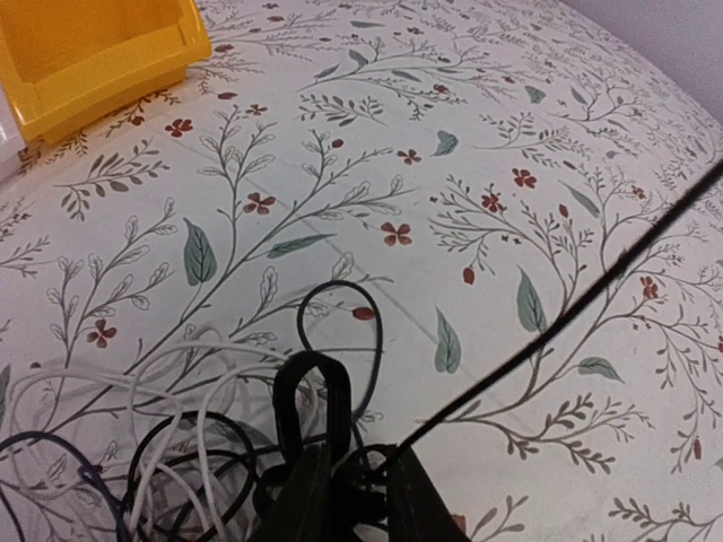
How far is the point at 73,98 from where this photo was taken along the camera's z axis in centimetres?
15.0

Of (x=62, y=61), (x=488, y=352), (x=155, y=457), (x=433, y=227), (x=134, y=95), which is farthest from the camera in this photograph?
(x=62, y=61)

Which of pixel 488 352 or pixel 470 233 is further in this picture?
pixel 470 233

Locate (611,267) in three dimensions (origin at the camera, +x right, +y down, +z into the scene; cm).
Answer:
(13.4, 0.1, 17.4)

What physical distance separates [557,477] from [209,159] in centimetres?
20.8

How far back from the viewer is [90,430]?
0.337 ft

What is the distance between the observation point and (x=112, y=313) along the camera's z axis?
0.128 metres

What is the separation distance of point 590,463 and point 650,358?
2.64 inches

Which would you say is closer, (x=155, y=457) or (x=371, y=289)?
(x=155, y=457)

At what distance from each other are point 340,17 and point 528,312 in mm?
305

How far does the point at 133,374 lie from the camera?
0.384 ft

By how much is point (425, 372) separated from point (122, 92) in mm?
214

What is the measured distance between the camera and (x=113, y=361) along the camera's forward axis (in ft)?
0.387

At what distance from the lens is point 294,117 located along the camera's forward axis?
0.205 meters

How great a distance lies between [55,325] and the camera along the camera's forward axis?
0.396ft

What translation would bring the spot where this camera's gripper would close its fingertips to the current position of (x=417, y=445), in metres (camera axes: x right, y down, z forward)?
(0.019, 0.008, 0.024)

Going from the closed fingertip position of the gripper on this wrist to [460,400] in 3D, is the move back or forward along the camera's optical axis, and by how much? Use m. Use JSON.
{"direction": "forward", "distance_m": 0.035}

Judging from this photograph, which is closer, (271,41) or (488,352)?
(488,352)

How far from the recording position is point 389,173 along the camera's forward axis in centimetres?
18.8

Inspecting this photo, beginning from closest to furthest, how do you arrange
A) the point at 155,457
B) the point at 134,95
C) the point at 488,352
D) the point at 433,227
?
the point at 155,457 < the point at 488,352 < the point at 433,227 < the point at 134,95

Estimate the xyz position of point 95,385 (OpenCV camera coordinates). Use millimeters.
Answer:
(-94, 43, 112)

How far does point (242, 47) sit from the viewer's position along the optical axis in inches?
9.93

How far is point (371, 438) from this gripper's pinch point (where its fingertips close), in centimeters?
2.4

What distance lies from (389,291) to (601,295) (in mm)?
108

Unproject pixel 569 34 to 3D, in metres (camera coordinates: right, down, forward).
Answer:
(0.296, -0.323, 0.415)

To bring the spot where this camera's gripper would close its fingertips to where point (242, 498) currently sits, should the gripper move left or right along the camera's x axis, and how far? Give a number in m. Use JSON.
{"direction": "left", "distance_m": 0.036}
